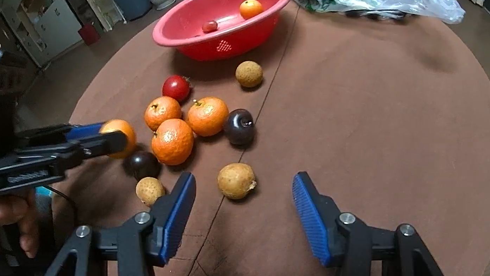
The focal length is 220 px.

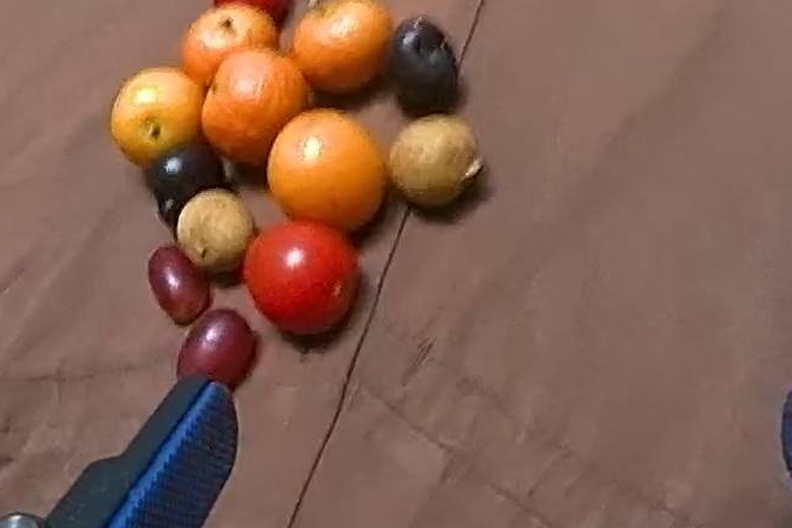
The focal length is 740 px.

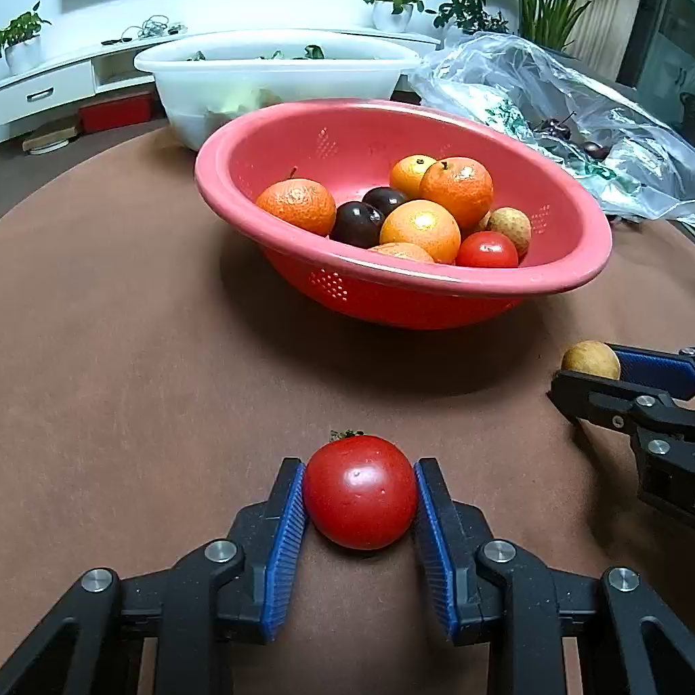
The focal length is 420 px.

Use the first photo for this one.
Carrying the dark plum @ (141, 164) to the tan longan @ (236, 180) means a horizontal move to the right in the frame.
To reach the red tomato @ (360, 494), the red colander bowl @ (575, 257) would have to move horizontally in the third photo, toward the left.
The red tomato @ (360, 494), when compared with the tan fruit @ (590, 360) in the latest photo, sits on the left.
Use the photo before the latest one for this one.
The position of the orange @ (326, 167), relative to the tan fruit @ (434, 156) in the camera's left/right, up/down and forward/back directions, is 3 cm to the left, 0 cm down and 1 cm back.
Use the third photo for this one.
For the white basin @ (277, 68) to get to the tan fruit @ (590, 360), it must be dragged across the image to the right.
